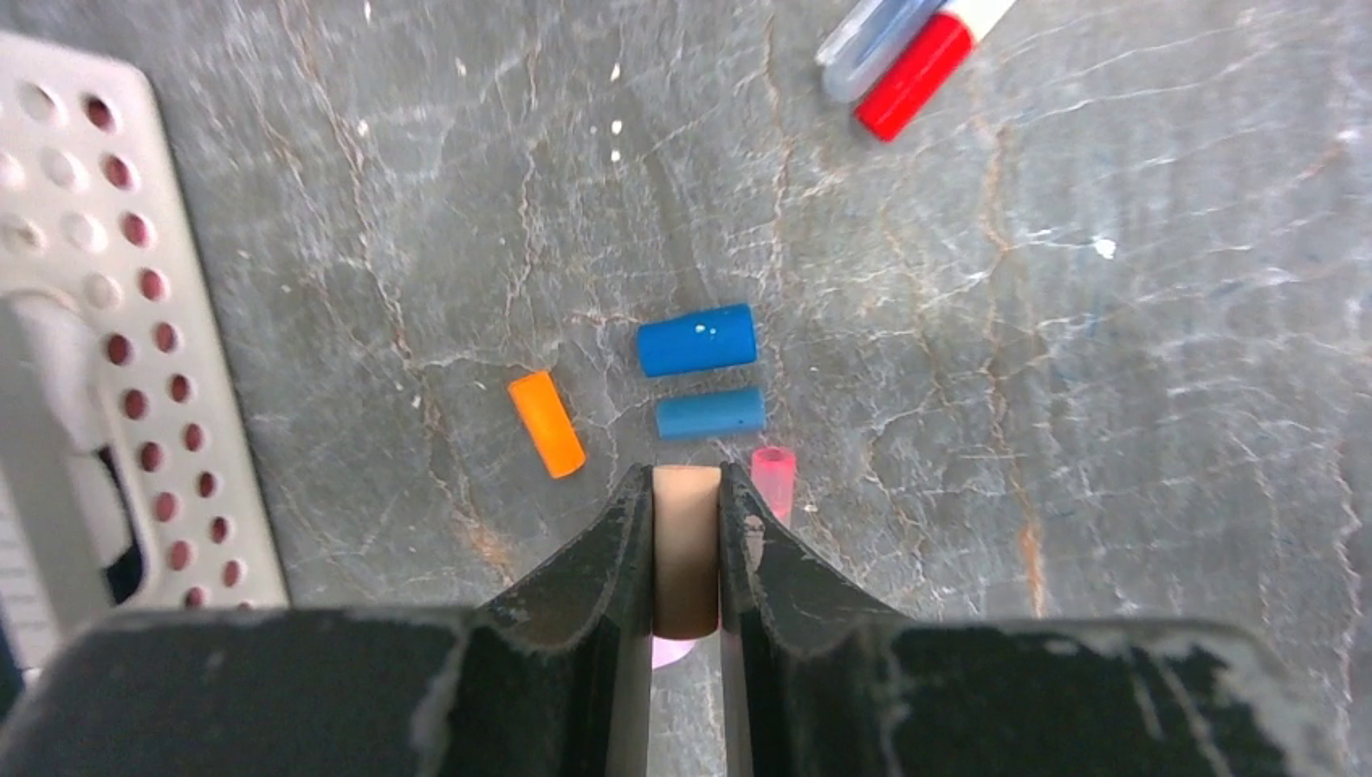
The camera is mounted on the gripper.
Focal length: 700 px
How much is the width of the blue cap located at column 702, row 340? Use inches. My estimate is 0.6 in.
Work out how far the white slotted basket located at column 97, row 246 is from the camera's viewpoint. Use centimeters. About 17.3 cm from the camera.
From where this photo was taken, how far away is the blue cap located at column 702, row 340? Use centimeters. Roughly 18.8 cm.
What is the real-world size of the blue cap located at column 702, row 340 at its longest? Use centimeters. 3.2 cm, roughly.
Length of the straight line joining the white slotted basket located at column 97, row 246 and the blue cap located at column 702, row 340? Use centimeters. Best guess: 15.4 cm.
